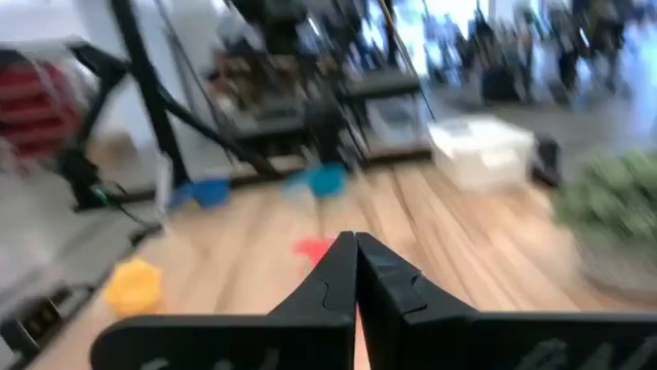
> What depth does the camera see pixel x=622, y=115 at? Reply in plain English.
The z-distance from the camera to pixel x=622, y=115 is 3.48 m.
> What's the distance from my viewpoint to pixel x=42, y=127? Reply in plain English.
Pixel x=42, y=127 lies at roughly 3.93 m from the camera.
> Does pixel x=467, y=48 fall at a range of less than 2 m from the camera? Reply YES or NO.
NO
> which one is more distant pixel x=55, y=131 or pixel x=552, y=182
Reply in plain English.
Given pixel x=55, y=131 and pixel x=552, y=182, the farther one from the lens is pixel x=55, y=131.
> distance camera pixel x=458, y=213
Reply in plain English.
Looking through the camera, pixel x=458, y=213 is about 0.54 m away.
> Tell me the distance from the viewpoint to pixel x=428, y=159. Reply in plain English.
The z-distance from the camera to pixel x=428, y=159 is 0.78 m.
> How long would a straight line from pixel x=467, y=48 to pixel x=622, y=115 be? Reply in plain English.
A straight line from pixel x=467, y=48 to pixel x=622, y=115 would be 2.00 m long.
